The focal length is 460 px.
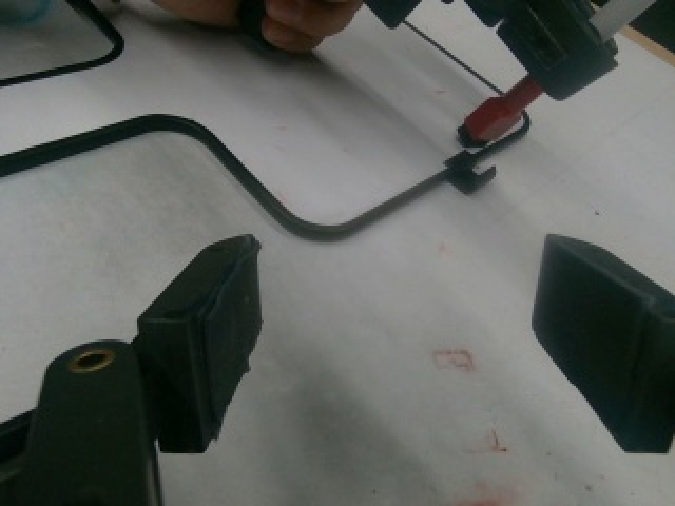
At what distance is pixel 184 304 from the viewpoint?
0.070 metres

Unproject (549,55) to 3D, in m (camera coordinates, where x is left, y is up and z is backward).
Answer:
(-0.076, 0.071, -0.160)

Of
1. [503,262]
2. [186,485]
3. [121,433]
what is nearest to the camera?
[121,433]

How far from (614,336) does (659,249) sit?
0.543 feet

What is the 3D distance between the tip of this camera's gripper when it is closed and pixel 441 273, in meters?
0.061

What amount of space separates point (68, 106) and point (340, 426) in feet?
0.491

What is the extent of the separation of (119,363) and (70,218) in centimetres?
10.4

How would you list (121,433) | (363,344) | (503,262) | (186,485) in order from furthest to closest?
(503,262) > (363,344) > (186,485) > (121,433)

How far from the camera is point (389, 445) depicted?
12.7 cm

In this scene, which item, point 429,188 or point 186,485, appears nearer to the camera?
point 186,485

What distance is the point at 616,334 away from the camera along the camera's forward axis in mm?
75

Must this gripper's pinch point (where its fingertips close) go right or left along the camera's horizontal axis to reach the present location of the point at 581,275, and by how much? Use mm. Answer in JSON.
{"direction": "right", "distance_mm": 31}

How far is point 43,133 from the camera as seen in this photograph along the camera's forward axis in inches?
6.39

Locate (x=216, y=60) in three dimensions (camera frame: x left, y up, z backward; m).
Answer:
(0.055, 0.088, -0.210)

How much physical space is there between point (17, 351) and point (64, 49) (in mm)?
138

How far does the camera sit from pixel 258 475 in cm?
11.6

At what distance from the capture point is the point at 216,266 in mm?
83

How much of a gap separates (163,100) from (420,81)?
0.128 m

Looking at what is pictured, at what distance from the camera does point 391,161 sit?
194 millimetres

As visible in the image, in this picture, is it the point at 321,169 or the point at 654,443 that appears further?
the point at 321,169

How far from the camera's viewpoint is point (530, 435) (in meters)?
0.137

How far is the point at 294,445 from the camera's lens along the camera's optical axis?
12.2 cm

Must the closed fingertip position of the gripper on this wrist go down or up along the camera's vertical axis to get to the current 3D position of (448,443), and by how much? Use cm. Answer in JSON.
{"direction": "down", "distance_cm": 4.9}

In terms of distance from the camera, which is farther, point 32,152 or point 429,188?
point 429,188

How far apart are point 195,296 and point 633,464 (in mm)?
145

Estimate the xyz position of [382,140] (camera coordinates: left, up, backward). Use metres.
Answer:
(-0.020, 0.050, -0.201)

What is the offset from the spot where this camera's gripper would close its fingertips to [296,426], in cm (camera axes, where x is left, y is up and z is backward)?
(2.6, -4.1, -1.3)
